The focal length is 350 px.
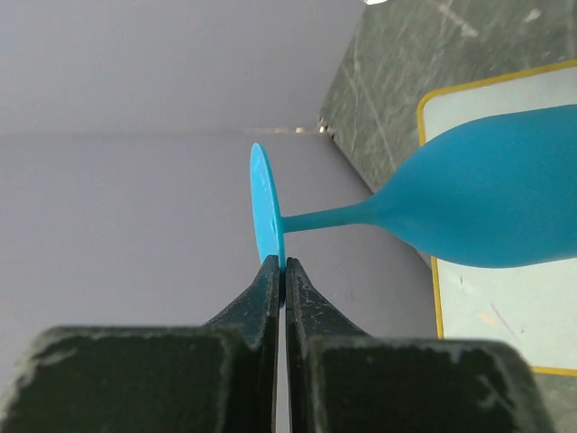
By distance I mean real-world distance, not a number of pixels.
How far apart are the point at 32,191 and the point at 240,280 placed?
29.8 cm

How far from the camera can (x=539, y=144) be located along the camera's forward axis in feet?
0.48

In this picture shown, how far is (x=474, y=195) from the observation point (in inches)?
5.76

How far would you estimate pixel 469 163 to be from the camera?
149 mm

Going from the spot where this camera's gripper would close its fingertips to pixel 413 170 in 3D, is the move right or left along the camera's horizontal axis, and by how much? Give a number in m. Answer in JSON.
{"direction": "right", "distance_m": 0.056}

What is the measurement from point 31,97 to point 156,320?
0.36m

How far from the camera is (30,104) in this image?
489 millimetres

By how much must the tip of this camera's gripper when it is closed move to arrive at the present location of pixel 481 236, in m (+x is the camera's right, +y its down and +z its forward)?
(0.082, -0.011, 0.001)

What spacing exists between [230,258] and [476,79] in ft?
1.33

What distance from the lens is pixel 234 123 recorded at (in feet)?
2.23

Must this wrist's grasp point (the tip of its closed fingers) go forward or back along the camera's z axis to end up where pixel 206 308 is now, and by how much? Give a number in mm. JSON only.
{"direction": "forward", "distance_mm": 278}

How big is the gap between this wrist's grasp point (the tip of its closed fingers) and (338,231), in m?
0.45

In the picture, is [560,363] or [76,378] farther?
[560,363]

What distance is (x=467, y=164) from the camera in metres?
0.15

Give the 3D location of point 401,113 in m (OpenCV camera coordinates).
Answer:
(0.185, -0.172, 0.571)

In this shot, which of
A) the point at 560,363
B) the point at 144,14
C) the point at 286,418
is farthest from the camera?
the point at 144,14

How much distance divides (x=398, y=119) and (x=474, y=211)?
1.547 feet

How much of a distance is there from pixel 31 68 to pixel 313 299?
1.794 ft

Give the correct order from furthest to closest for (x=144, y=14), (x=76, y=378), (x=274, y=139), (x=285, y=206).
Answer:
(x=274, y=139)
(x=285, y=206)
(x=144, y=14)
(x=76, y=378)

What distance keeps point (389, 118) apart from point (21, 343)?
57.9cm

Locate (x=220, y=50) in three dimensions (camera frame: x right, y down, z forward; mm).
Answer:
(-107, -268, 560)

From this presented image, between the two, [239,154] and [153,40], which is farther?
[239,154]

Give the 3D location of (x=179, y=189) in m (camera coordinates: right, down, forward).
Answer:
(-0.165, -0.044, 0.541)

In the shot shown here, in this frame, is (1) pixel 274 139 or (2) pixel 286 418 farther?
(1) pixel 274 139

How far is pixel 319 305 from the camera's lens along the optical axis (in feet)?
0.30

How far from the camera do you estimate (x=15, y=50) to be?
439 mm

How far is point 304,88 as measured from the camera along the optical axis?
69.3 centimetres
